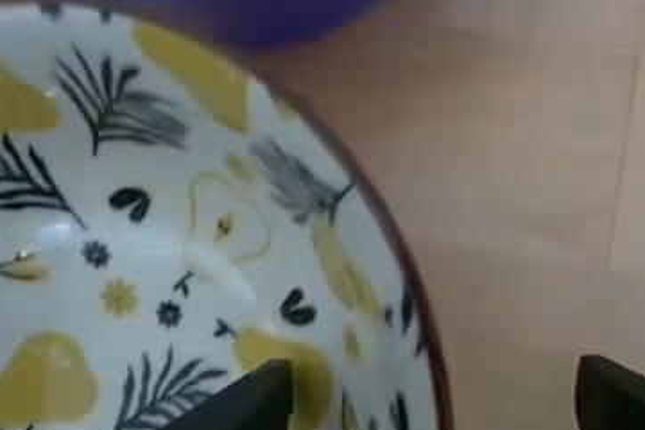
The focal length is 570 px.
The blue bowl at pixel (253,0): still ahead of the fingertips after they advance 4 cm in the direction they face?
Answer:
nope
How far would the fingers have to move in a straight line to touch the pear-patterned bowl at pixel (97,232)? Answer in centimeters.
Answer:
7.6 cm
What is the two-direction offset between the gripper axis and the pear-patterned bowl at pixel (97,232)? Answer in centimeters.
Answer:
left 7.0 cm; up 2.2 cm
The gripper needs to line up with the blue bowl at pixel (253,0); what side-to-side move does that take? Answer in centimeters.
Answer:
left 3.3 cm
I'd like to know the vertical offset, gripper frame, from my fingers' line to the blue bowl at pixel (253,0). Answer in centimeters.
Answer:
up 6.7 cm
